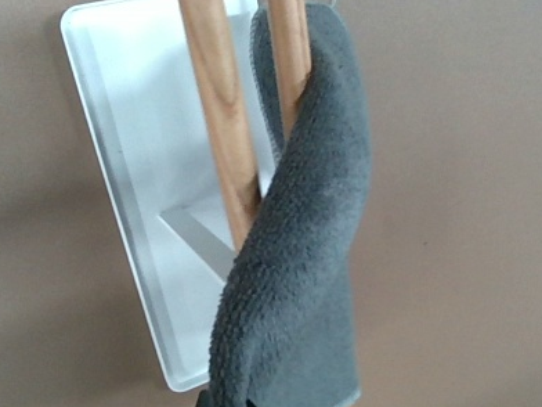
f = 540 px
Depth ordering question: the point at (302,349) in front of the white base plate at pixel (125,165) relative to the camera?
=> yes
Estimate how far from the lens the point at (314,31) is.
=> 23.2 cm
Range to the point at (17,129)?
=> 27.4 cm
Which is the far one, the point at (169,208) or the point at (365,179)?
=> the point at (169,208)
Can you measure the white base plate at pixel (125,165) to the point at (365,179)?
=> 16.7 cm
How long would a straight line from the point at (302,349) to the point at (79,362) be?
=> 20.2 cm
